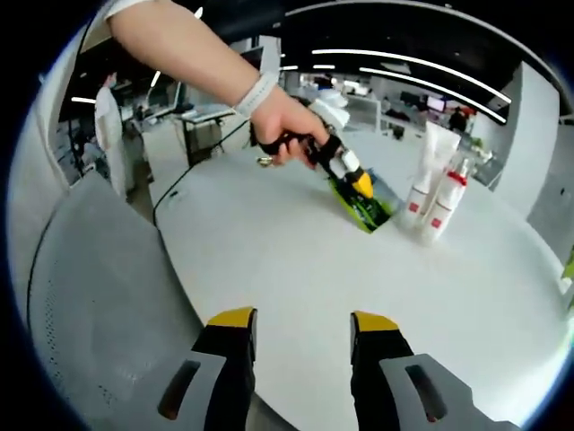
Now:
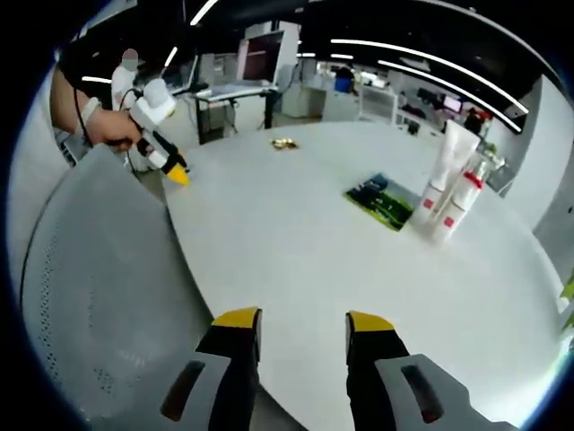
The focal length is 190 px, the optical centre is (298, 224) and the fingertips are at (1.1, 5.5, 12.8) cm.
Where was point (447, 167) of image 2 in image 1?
[429, 169]
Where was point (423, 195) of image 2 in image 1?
[408, 199]
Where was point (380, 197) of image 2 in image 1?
[369, 203]
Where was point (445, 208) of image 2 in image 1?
[431, 210]
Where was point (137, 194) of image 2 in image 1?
[129, 219]
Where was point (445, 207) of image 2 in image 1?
[431, 209]
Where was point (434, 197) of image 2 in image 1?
[419, 200]
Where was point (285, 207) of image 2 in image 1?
[274, 222]
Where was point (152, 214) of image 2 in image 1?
[145, 238]
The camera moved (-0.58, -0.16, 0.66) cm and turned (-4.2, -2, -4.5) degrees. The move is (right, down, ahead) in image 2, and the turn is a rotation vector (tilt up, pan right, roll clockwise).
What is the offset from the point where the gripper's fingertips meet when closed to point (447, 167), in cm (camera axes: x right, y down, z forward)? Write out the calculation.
Same point in image 1: (429, 169)
Lens distortion: too large to triangulate
Depth by eye ≈ 20.9 cm
Right of the camera ≈ 22.2 cm
Down from the camera ≈ -8.5 cm
Offset = (right, down, depth) - fingertips = (22.2, -8.5, 20.9) - (1.1, 5.5, 12.8) = (21.1, -14.0, 8.1) cm
Between the fingers? no
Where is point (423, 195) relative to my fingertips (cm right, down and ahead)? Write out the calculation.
Same point in image 1: (408, 199)
Lens distortion: too large to triangulate
Depth by eye ≈ 25.0 cm
Right of the camera ≈ 19.6 cm
Down from the camera ≈ -4.6 cm
Offset = (right, down, depth) - fingertips = (19.6, -4.6, 25.0) - (1.1, 5.5, 12.8) = (18.5, -10.1, 12.2) cm
Between the fingers? no
